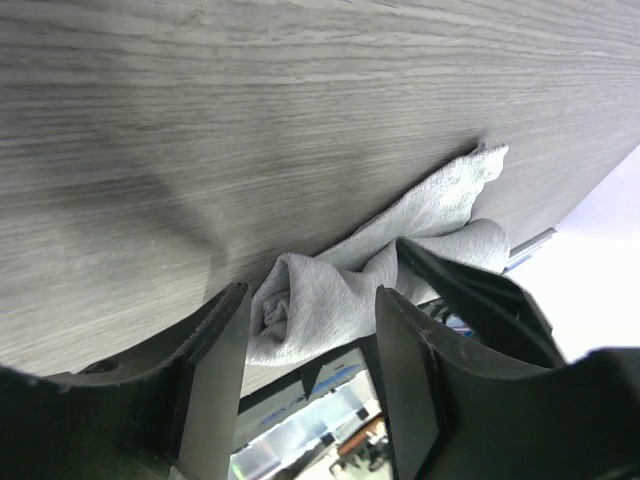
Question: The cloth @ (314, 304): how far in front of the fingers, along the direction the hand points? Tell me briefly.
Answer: 0.4in or so.

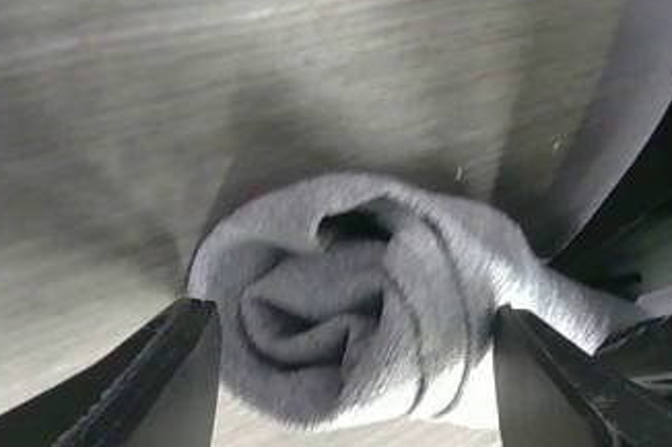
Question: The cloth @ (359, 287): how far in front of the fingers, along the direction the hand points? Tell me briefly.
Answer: 0.6in or so.

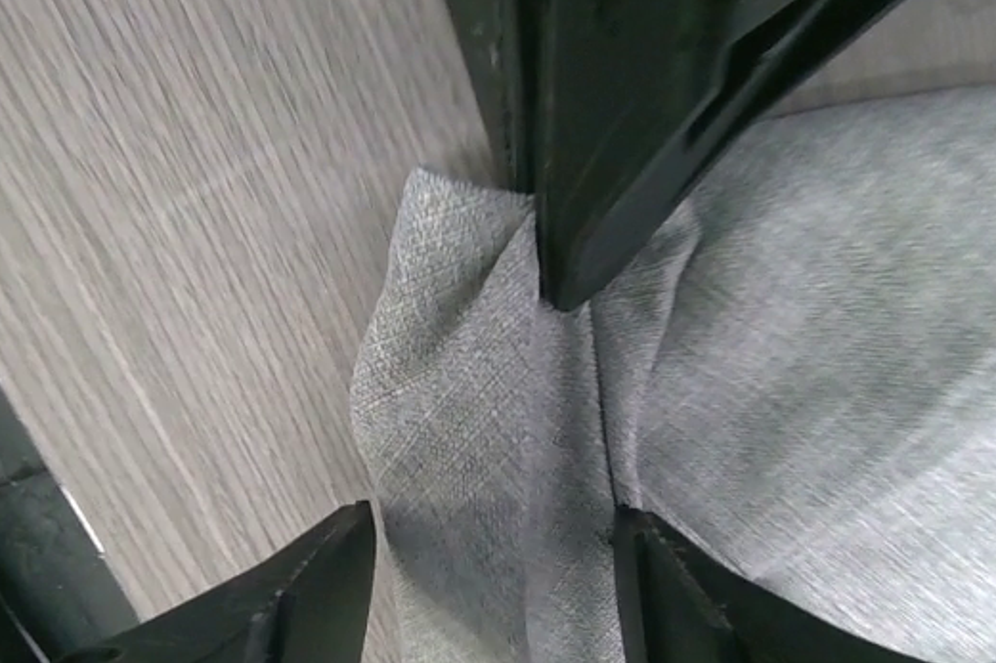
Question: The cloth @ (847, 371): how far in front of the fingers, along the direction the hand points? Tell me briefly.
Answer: 1.1in or so.

